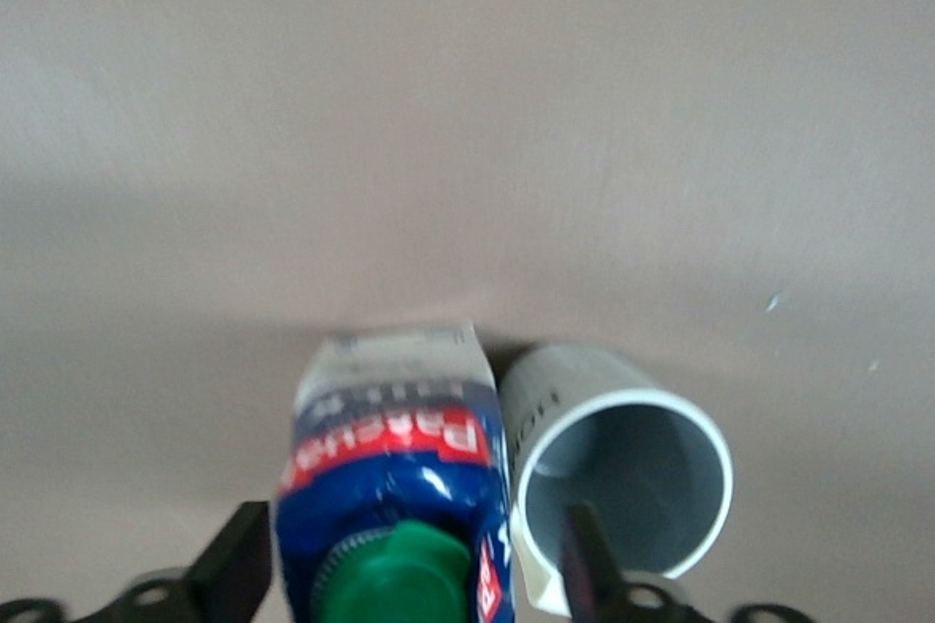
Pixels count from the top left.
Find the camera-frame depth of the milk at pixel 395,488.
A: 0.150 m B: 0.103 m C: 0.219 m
A

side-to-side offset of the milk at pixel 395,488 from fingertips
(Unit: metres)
0.004 m left

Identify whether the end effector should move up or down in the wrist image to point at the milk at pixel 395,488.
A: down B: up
B

